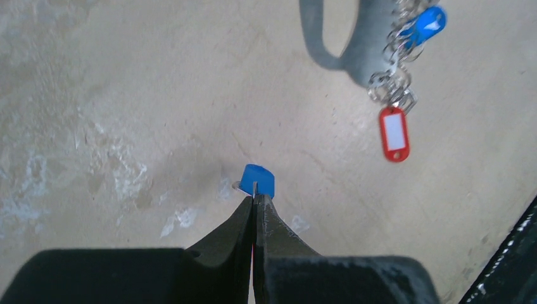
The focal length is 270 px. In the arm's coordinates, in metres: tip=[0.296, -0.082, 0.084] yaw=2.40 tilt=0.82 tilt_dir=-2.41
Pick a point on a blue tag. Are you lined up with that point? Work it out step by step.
Blue tag: at (431, 21)
Where the gripper would land if lowered straight down: (252, 181)
Offset right in the image ~ 0.155 m
Offset up in the image ~ 0.138 m
Image right, in the arm's axes = (cos(yaw), sin(yaw)) = (cos(2.40), sin(2.40)) = (-0.737, 0.675)
Image up, in the arm's axes = (-sin(yaw), cos(yaw)) = (-0.675, -0.737)
Move = offset right * image right + offset up * image up = 0.155 * (-0.737, 0.675) + 0.138 * (-0.675, -0.737) = (-0.207, 0.003) m
Goal = tip + move = (0.296, -0.082) + (-0.207, 0.003) = (0.089, -0.079) m
Length of the move = sqrt((-0.207)**2 + 0.003**2) = 0.207 m
Lined up (within 0.02 m)? 0.207 >= 0.02, so no
